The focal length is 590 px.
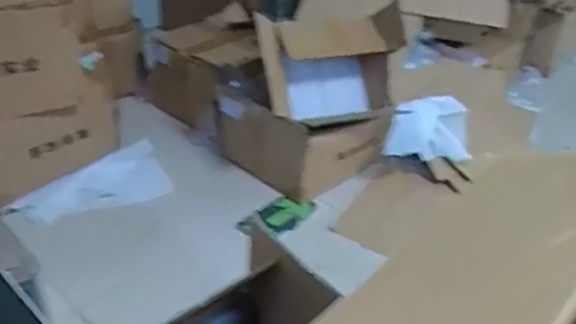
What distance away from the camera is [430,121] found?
1.863 m

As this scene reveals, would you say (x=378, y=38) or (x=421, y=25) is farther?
(x=421, y=25)

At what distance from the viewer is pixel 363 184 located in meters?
1.979

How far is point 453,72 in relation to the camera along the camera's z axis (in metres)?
2.168

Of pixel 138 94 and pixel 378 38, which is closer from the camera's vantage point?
pixel 378 38

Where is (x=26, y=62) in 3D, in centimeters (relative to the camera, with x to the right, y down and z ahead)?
(-73.1, -27.9, 164.8)

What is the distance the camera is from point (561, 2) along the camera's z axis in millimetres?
2543

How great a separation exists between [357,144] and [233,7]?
2.922ft

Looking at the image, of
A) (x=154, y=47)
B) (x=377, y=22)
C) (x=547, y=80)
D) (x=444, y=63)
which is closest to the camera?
(x=377, y=22)

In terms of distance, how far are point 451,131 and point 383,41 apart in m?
0.381

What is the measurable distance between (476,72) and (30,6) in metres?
1.506

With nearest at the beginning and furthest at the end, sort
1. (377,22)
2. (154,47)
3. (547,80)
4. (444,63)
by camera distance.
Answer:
1. (377,22)
2. (444,63)
3. (154,47)
4. (547,80)

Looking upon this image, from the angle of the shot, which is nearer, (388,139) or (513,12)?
(388,139)

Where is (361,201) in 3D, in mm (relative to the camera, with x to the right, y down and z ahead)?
(241, 130, 1941)

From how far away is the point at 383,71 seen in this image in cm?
193.9

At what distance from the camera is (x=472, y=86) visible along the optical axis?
7.167ft

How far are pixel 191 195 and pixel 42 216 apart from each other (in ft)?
1.483

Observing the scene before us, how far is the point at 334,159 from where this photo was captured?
1923 mm

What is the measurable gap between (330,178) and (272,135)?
28.5cm

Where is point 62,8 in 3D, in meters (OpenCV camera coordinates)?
(-0.624, -0.426, 1.637)

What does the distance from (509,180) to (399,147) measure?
1.308m

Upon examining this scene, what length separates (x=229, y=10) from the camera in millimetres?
2446

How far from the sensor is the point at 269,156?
1.902 meters
